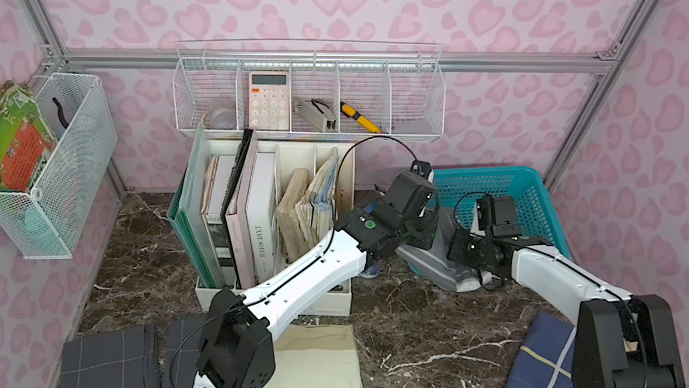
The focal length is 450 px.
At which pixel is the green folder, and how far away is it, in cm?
(185, 216), 77.2 cm
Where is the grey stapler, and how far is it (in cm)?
(314, 110), 100.9 cm
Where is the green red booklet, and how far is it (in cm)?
(14, 141), 74.8 cm
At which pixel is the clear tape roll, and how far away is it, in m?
(224, 120), 1.000 m
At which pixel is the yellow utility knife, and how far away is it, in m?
(364, 121), 0.996 m
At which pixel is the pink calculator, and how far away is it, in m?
(269, 107), 0.966 m
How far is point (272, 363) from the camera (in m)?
0.572
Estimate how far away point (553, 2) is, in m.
0.903
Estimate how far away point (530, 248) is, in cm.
67.0
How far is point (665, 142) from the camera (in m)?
0.878
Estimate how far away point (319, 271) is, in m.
0.591
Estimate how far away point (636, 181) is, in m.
0.952
